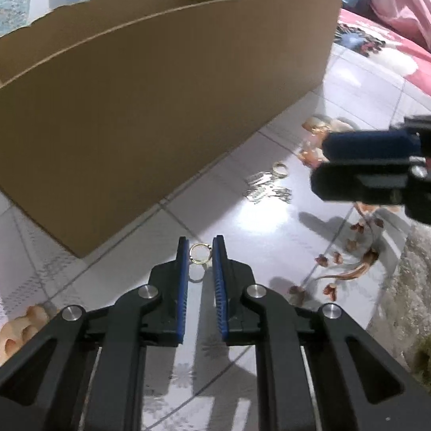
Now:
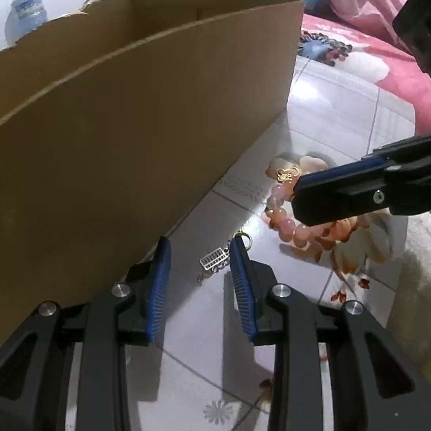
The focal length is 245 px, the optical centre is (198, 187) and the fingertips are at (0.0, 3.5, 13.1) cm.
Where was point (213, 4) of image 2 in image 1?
out of view
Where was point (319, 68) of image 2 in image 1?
[354, 56]
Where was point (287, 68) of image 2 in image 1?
[324, 49]
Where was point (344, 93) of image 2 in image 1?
[374, 79]
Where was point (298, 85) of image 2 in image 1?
[334, 67]
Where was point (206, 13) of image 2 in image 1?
out of view
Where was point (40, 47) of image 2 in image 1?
[104, 4]
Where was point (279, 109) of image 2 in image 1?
[316, 81]
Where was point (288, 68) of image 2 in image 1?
[324, 49]
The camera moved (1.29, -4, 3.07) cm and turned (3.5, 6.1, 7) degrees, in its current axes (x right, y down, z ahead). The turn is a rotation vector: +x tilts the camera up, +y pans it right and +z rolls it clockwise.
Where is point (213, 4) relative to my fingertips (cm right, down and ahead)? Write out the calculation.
In image 1: out of view, so can't triangulate
Depth ≈ 19.2 cm
Right of the camera ≈ 1.6 cm
Down from the camera ≈ -18.0 cm
From the fingertips = (right, down, depth) - fingertips = (1.6, -18.0, 19.2) - (0.0, 3.5, 13.1) = (1.6, -21.5, 6.1) cm
If I closed now, would that point be between the fingertips? no
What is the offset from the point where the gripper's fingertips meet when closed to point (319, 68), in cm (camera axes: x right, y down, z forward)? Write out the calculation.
In image 1: (354, 56)
Lens distortion: too large to triangulate
Depth ≈ 25.3 cm
Right of the camera ≈ 15.3 cm
Down from the camera ≈ -14.9 cm
From the fingertips = (right, down, depth) - fingertips = (15.3, -14.9, 25.3) - (0.0, 3.5, 13.1) = (15.3, -18.4, 12.2) cm
If I closed now, would that point be between the fingertips? no
